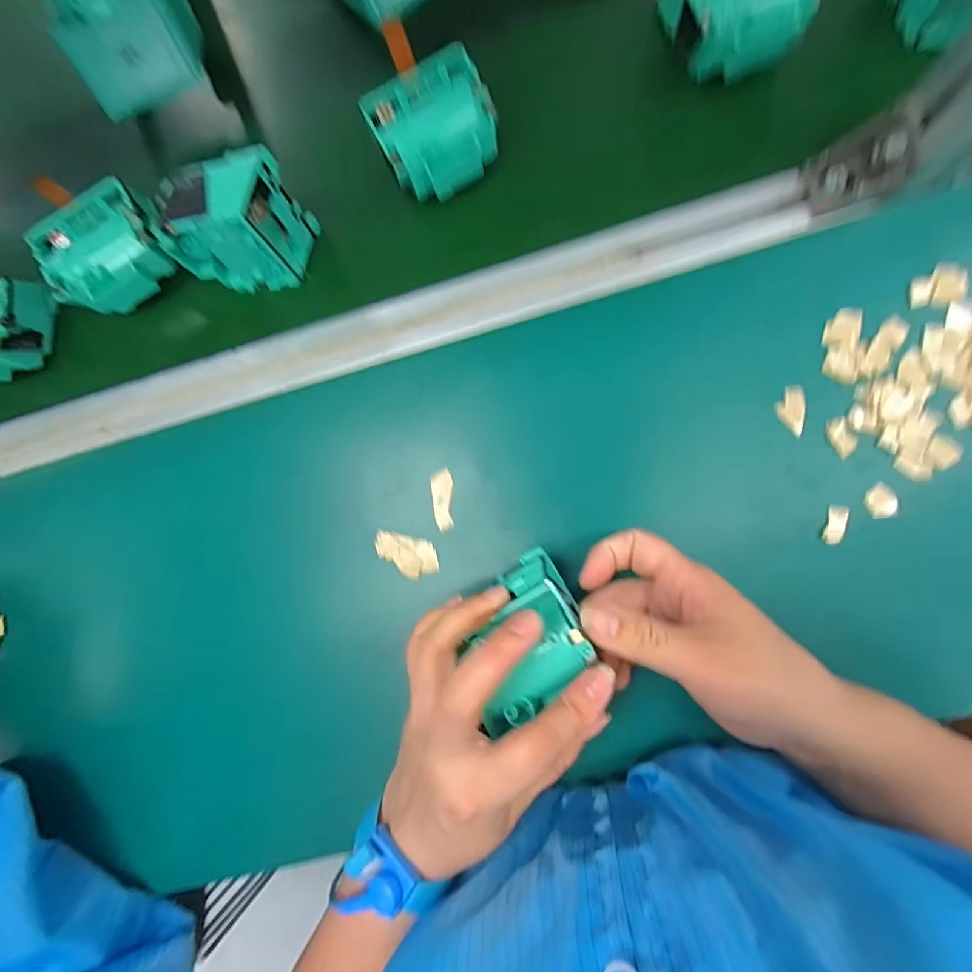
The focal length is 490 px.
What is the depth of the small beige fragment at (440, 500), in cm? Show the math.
Endpoints: (440, 470), (446, 531)
True size ≈ 4.0 cm
Apparent size = √((446 - 440)² + (531 - 470)²) = 61 px
Depth = focal length · true size / apparent size = 490 · 4.0 / 61 = 32.1 cm
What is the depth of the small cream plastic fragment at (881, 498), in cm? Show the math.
Endpoints: (881, 483), (881, 519)
True size ≈ 2.1 cm
Apparent size = 519 - 483 = 36 px
Depth = focal length · true size / apparent size = 490 · 2.1 / 36 = 28.6 cm
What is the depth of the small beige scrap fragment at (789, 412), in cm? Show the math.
Endpoints: (799, 387), (793, 435)
True size ≈ 3.0 cm
Apparent size = √((799 - 793)² + (435 - 387)²) = 48 px
Depth = focal length · true size / apparent size = 490 · 3.0 / 48 = 30.6 cm
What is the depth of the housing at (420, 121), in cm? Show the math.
Endpoints: (407, 71), (473, 184)
True size ≈ 8.6 cm
Apparent size = √((473 - 407)² + (184 - 71)²) = 131 px
Depth = focal length · true size / apparent size = 490 · 8.6 / 131 = 32.2 cm
